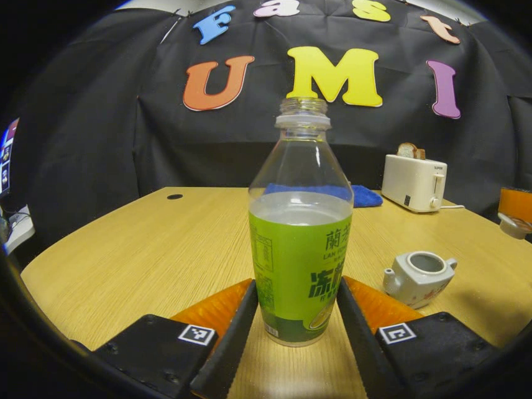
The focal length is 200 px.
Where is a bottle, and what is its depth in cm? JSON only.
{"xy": [299, 189], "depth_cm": 9.3}
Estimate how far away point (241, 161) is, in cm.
65.1
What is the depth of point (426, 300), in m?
0.143
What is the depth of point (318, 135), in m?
0.099
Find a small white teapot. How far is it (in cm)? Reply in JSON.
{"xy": [418, 276], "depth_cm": 14.1}
